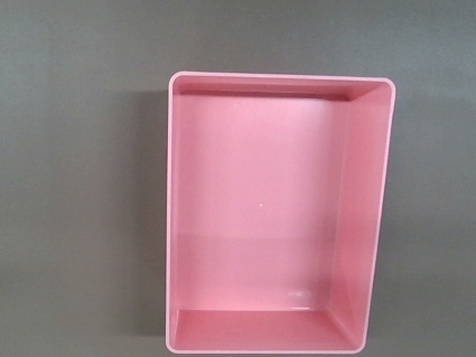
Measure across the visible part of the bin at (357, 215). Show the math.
Actual size ≈ 32.4 cm
Edges: (277, 352), (282, 75)
Size in pixels = √((282 - 277)² + (352 - 75)²) = 277 px
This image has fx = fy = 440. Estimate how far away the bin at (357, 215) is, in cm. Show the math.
Depth = focal length · actual size / size in pixels = 440 · 32.4 / 277 = 51.5 cm
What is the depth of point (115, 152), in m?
0.560
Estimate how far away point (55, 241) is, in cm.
58.2
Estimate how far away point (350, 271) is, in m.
0.559
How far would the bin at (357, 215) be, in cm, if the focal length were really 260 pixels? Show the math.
Depth = focal length · actual size / size in pixels = 260 · 32.4 / 277 = 30.4 cm
